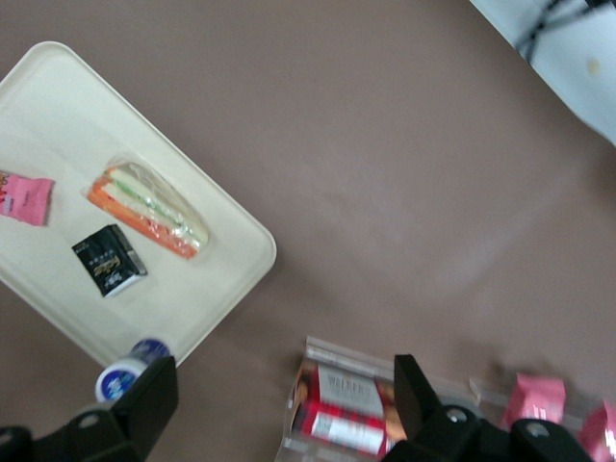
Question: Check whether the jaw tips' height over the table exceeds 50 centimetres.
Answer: No

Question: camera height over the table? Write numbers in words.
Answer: Forty-seven centimetres

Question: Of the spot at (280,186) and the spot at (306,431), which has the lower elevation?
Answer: The spot at (280,186)

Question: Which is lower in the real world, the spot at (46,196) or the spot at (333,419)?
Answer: The spot at (46,196)

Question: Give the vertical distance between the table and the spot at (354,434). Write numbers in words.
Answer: Eleven centimetres

